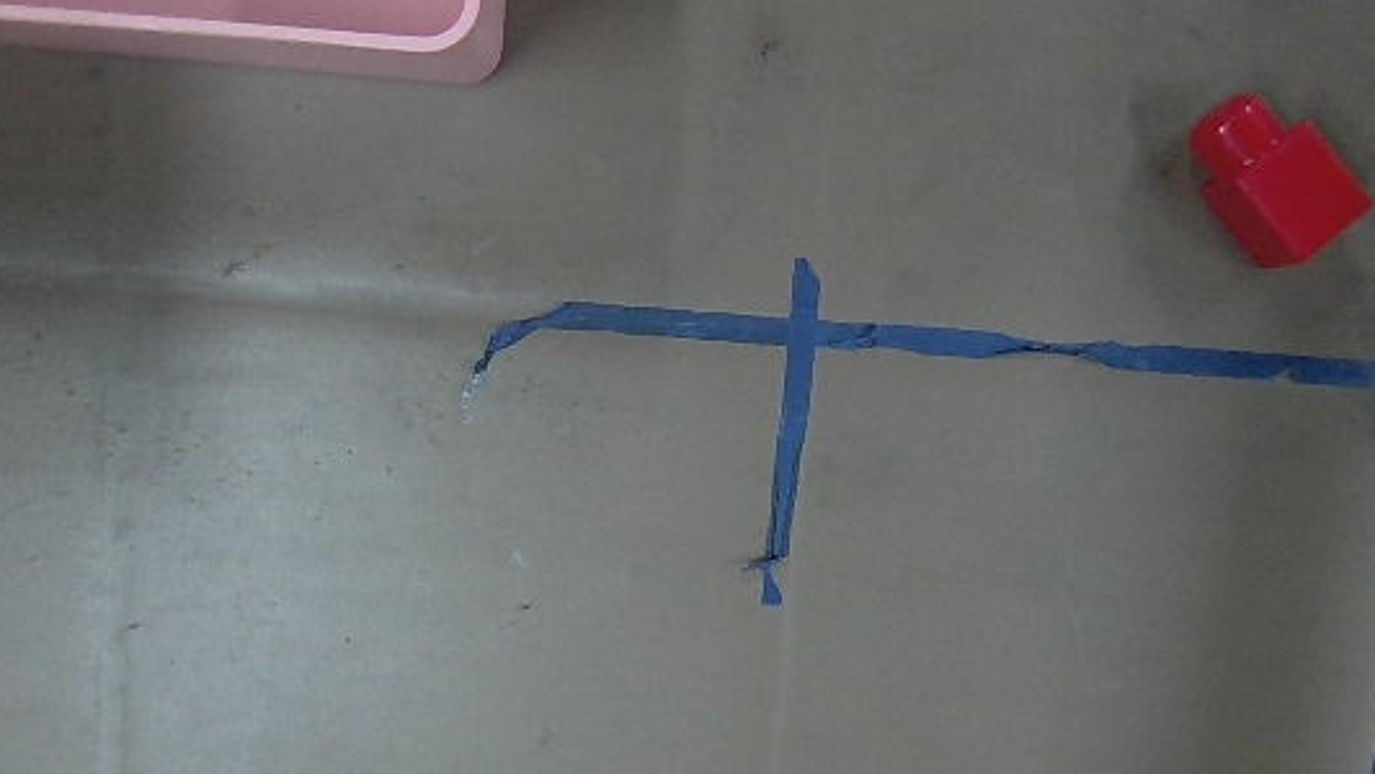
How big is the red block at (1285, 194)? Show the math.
Real size ≈ 5.9 cm
Endpoints: (1215, 108), (1326, 244)
Apparent size = sqrt((1326 - 1215)^2 + (244 - 108)^2) = 176 px
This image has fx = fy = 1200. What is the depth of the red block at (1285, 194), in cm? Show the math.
Depth = focal length * real size / apparent size = 1200 * 5.9 / 176 = 40.2 cm
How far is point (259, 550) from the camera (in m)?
0.448
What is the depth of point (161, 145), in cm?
42.9
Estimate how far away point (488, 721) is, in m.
0.457
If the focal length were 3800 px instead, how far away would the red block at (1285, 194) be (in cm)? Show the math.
Depth = focal length * real size / apparent size = 3800 * 5.9 / 176 = 127.4 cm
